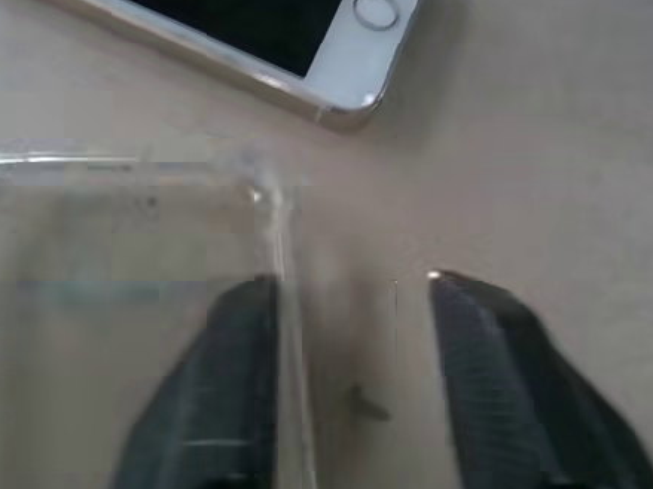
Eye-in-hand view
The camera is separated from the spot at pixel (x=339, y=42) by 12.5 centimeters.
The picture puts the spot at pixel (x=597, y=345) at a depth of 11.6 centimeters.
The camera's distance to the spot at pixel (x=384, y=332) comes out to 10.9 centimeters.
The spot at pixel (x=308, y=88) sits 12.0 centimeters from the camera.
The estimated distance from the spot at pixel (x=308, y=88) to the spot at pixel (x=384, y=332) is 5.1 centimeters.
The spot at pixel (x=165, y=399) lies at roughly 8.3 centimeters from the camera.
Measured in 3D, the distance from the spot at pixel (x=69, y=79) to the spot at pixel (x=165, y=399) is 7.1 centimeters.
A straight line from the spot at pixel (x=339, y=42) to the spot at pixel (x=18, y=193) would be 7.1 centimeters long.
